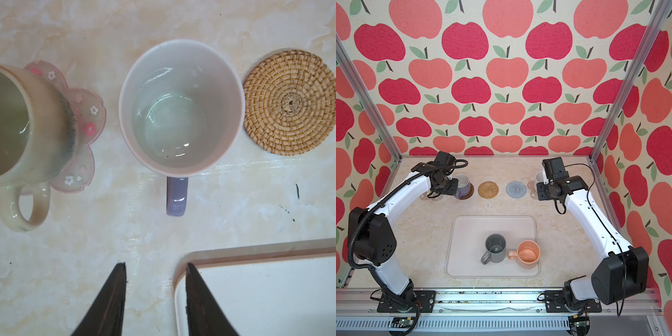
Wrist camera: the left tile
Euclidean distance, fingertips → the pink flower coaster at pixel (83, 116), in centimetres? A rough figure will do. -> 19 cm
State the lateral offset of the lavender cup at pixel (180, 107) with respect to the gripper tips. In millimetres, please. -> 33 mm to the right
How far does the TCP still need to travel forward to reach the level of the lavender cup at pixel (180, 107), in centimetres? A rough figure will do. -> 16 cm
